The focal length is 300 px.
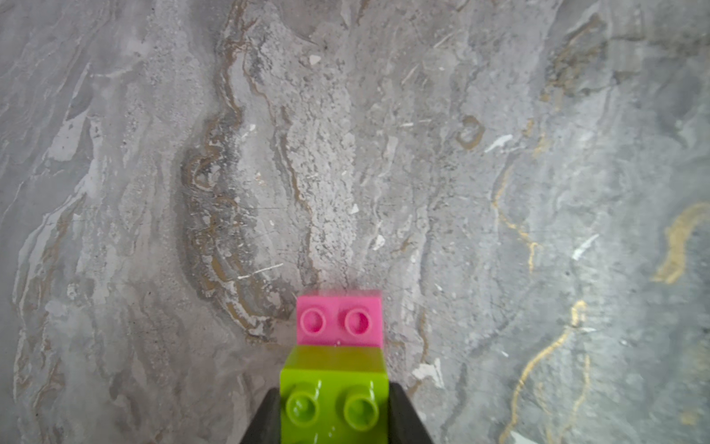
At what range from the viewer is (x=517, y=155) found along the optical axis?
140 millimetres

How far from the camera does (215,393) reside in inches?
5.88

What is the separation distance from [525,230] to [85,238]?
23.6 centimetres

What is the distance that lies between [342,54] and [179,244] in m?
0.128

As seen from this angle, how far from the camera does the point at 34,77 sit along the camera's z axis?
0.587 ft

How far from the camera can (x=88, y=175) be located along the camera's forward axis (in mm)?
169

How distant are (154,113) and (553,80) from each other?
0.670 ft

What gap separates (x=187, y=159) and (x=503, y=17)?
17.1cm

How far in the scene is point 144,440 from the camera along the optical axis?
15.3cm

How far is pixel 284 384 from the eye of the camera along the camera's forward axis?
3.21 inches

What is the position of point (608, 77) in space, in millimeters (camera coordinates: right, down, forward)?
(108, -58, 138)

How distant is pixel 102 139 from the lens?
169 millimetres

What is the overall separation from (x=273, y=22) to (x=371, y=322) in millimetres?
153

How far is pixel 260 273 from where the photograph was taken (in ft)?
0.495

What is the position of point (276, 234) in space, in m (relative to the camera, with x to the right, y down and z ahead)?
(-0.041, 0.006, 0.152)

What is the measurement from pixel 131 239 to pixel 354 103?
143 millimetres

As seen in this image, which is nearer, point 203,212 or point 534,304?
point 534,304

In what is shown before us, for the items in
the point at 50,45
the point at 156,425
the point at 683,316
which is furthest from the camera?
the point at 50,45

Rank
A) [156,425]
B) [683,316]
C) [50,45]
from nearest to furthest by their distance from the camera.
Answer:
[683,316], [156,425], [50,45]

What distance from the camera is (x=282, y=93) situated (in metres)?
0.157

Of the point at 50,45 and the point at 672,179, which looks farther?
the point at 50,45

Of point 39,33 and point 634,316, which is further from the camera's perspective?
point 39,33

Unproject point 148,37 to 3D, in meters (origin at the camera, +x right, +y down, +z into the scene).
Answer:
(-0.122, -0.102, 0.170)
